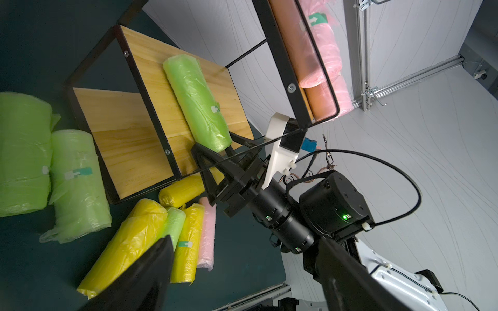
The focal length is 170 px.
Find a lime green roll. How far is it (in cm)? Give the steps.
Location: (199, 106)
Edge pixels: (182, 110), (213, 96)
Span in the image = sqrt((213 - 182)^2 + (110 - 96)^2) = 34 px
True span ≈ 5.2 cm
Depth = focal length * true span / span in the image = 170 * 5.2 / 34 = 26.0 cm
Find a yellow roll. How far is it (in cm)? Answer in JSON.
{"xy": [189, 241], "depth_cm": 35.8}
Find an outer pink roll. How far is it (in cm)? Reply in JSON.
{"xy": [206, 248], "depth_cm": 38.8}
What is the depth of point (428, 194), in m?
0.65
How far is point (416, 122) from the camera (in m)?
0.76
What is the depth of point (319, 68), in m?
0.15
